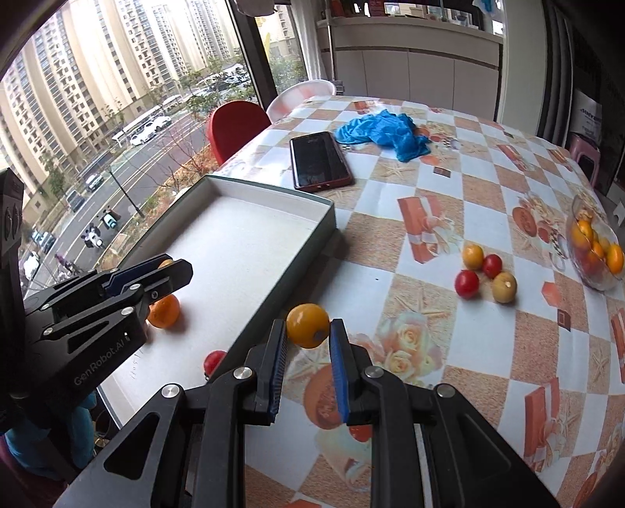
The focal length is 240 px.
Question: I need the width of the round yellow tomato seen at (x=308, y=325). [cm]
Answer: 2.2 cm

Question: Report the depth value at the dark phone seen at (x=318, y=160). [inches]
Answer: 12.6 in

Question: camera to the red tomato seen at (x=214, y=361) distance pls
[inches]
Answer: 6.2 in

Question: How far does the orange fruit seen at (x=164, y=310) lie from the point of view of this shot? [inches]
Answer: 7.5 in

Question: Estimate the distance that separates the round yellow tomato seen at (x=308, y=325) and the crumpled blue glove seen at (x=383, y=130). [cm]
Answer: 33.6 cm

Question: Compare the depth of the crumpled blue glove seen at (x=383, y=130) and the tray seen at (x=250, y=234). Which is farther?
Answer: the crumpled blue glove

